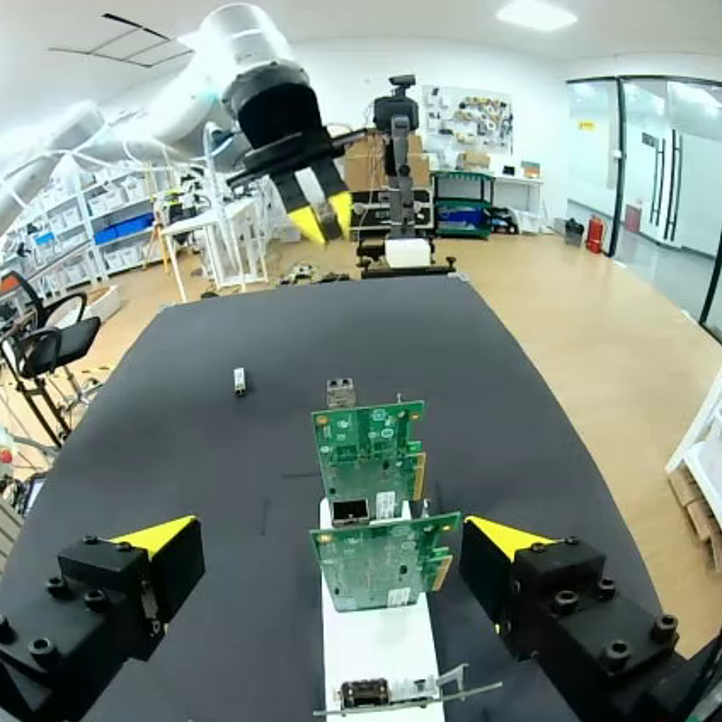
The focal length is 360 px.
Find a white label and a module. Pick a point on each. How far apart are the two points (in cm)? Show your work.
White label: at (385, 501), depth: about 25.7 cm
Module: at (370, 458), depth: about 22.6 cm
Gap in the image plane: about 4.0 cm
Depth gap = 25.7 - 22.6 = 3.1 cm
Total distance = sqrt(gap in the image plane^2 + depth gap^2) = sqrt(4.0^2 + 3.1^2) = 5.1 cm
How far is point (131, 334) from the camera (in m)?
2.381
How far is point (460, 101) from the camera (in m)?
2.955
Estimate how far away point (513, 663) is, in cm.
18.7
